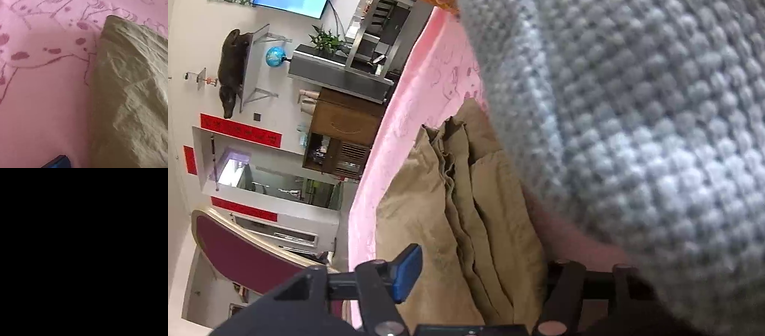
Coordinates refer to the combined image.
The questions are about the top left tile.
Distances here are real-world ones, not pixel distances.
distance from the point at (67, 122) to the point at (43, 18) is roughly 5 inches
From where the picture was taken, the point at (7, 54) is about 7 inches away.
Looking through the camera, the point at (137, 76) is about 6 inches away.
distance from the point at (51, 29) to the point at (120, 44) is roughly 3 inches
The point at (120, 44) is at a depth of 7 inches.
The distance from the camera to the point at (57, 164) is 4 inches.
